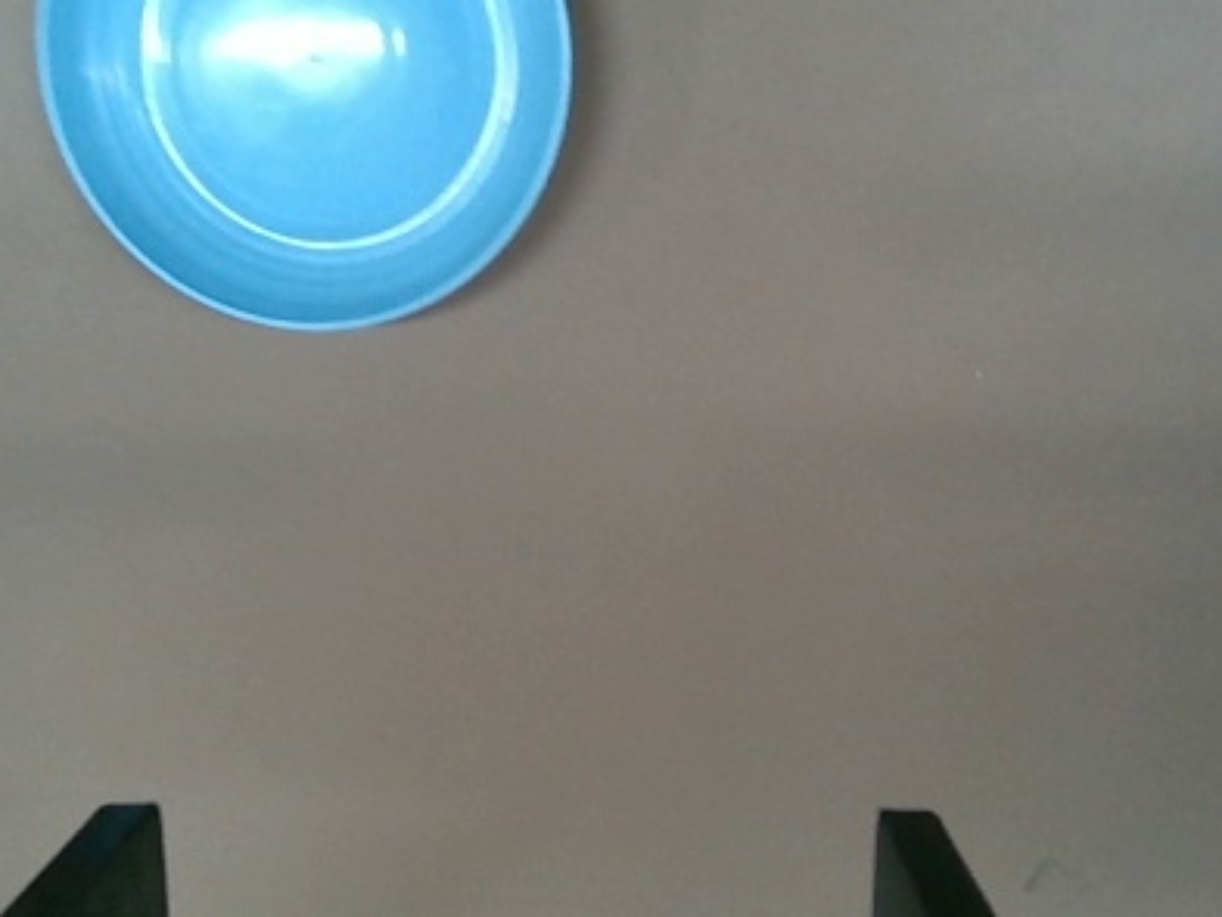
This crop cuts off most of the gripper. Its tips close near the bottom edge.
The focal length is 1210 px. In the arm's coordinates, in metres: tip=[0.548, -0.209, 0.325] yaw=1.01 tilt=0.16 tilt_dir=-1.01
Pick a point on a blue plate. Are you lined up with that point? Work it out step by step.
Blue plate: at (306, 41)
Spot straight below the gripper: (624, 387)
Gap right in the picture ~ -0.119 m
Gap up in the picture ~ 0.137 m
Picture right, in the arm's axes = (cos(yaw), sin(yaw)) = (cos(1.01), sin(1.01)) = (0.532, 0.847)
Picture up, in the arm's axes = (-sin(yaw), cos(yaw)) = (-0.847, 0.532)
Move = gap right * picture right + gap up * picture up = -0.119 * (0.532, 0.847) + 0.137 * (-0.847, 0.532) = (-0.179, -0.028) m
Goal = tip + move = (0.548, -0.209) + (-0.179, -0.028) = (0.369, -0.237) m
Length of the move = sqrt((-0.179)**2 + (-0.028)**2) = 0.181 m
Lined up (within 0.02 m)? 0.181 >= 0.02, so no
